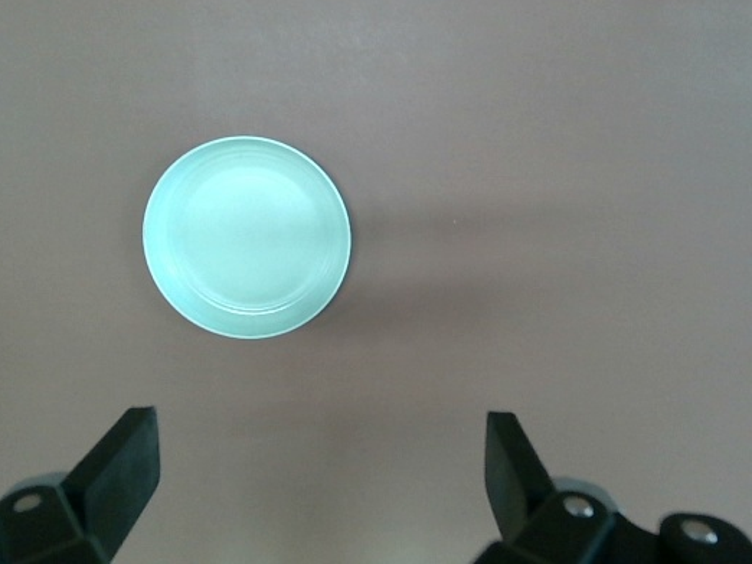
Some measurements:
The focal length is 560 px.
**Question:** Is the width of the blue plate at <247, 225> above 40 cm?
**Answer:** no

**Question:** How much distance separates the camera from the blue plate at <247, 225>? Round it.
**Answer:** ~55 cm

